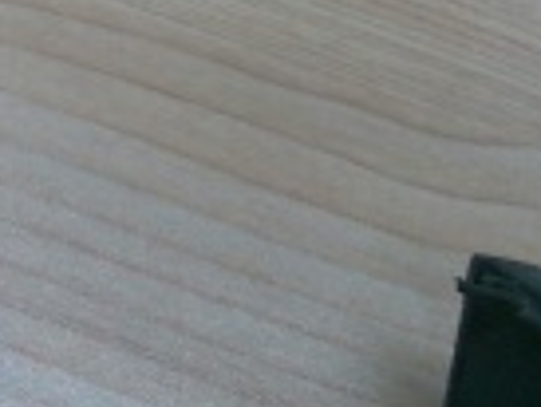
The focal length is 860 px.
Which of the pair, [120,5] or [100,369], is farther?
[120,5]

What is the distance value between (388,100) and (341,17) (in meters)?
0.02

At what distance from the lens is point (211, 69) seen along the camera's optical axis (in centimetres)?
13.2

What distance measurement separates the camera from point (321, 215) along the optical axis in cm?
12.3

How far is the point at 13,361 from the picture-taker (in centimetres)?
10.2

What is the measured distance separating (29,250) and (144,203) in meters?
0.02

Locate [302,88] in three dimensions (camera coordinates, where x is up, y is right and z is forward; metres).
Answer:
(0.017, 0.004, 0.134)

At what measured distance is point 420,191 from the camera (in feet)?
0.42

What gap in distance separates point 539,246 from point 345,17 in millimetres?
45

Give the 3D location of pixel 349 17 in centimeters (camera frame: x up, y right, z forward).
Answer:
(2.9, 1.1, 14.3)

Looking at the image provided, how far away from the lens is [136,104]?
0.13 m

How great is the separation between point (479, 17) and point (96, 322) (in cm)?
8.0

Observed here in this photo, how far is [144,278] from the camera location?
0.367 feet

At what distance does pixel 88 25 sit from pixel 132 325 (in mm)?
50

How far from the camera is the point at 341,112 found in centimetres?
13.3

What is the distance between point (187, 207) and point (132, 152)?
12mm

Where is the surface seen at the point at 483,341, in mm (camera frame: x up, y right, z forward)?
(-13, 19, 87)

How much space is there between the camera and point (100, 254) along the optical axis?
0.368 ft

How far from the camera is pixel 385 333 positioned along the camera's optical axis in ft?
0.38
